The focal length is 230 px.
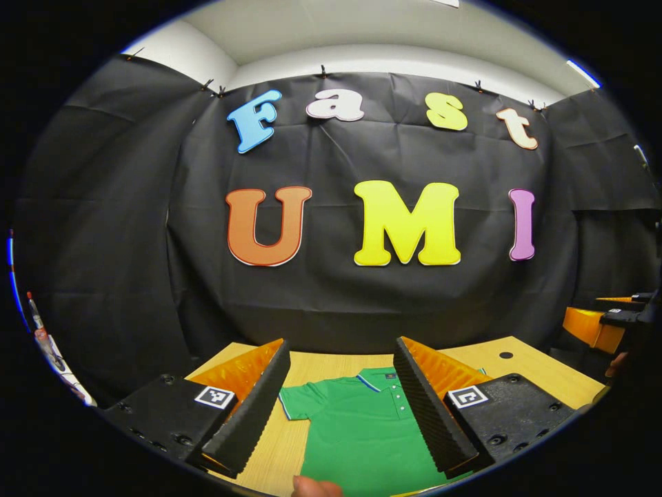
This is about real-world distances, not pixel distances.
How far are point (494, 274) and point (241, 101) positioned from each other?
1355 mm

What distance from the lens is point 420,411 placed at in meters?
0.071

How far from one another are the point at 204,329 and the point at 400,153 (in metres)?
1.027

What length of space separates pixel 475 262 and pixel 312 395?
64.0cm

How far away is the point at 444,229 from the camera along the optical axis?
622 mm

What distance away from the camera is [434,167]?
632 millimetres

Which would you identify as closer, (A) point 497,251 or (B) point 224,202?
(A) point 497,251

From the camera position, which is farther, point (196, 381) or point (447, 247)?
point (447, 247)

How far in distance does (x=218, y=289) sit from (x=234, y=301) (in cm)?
7.7

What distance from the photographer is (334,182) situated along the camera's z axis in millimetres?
686

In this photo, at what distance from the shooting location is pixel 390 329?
2.048ft

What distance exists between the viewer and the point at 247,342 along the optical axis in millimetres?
691

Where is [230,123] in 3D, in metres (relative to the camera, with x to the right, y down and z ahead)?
(-0.457, -0.631, 0.759)

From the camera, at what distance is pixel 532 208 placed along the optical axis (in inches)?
20.92

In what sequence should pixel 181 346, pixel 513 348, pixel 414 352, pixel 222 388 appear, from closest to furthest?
pixel 222 388
pixel 414 352
pixel 513 348
pixel 181 346

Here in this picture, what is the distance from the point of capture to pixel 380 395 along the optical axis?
0.392 m

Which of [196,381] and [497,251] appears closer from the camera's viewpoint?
[196,381]

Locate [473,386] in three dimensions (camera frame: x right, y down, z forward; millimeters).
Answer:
(59, 67, 60)

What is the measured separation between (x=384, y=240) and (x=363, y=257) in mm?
88

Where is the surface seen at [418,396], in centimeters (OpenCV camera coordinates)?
(4.2, 8.4, 8.0)

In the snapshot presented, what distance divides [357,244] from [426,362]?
1.838 feet

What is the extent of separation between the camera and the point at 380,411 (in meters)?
0.328

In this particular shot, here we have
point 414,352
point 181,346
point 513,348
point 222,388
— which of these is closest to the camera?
point 222,388
